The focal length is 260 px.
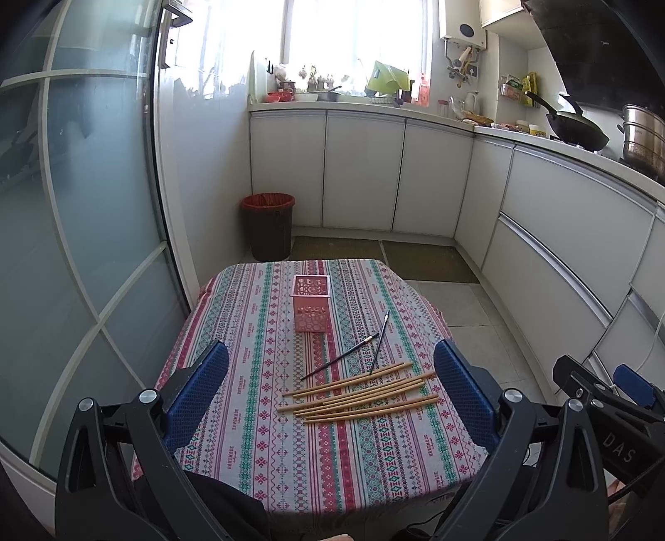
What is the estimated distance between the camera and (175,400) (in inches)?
2.75

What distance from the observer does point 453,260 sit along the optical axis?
1.378 meters

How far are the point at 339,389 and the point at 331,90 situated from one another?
166.9 centimetres

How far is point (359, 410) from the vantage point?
0.385m

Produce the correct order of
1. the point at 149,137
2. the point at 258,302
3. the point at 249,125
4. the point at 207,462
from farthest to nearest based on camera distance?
the point at 249,125 → the point at 258,302 → the point at 149,137 → the point at 207,462

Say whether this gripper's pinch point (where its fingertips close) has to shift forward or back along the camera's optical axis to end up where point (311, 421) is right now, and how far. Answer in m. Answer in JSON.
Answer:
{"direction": "forward", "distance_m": 0.237}

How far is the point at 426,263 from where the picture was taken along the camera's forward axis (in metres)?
1.340

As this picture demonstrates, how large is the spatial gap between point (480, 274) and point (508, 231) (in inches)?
13.61

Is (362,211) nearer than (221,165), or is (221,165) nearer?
(221,165)

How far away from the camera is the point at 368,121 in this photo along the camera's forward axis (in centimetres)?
112.3

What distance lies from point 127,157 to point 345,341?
569mm

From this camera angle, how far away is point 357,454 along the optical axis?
0.321 meters

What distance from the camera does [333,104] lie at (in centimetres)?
106.8

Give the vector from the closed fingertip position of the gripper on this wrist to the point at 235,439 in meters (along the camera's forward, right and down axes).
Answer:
(0.194, -0.154, 0.230)

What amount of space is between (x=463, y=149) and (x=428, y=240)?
59.6 cm

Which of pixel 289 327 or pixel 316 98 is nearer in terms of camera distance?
pixel 289 327

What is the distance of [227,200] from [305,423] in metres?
0.972

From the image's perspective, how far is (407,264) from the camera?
4.339 feet

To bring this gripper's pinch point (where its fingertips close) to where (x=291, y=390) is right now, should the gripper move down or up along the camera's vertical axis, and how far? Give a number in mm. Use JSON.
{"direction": "down", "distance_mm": 174}

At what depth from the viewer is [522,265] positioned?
2.650 ft

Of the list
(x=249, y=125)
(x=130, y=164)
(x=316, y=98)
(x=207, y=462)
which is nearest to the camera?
(x=207, y=462)

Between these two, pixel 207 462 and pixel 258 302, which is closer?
pixel 207 462

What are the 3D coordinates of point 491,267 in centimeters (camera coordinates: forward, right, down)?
(104.1, 74.8, -2.4)

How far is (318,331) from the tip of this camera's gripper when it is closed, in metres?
0.424

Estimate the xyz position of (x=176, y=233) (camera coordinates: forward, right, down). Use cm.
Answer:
(50.8, -35.8, -9.0)

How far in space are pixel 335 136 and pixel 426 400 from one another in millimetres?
1211

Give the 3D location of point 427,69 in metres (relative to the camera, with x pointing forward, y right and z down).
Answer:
(1.334, 0.693, -1.477)
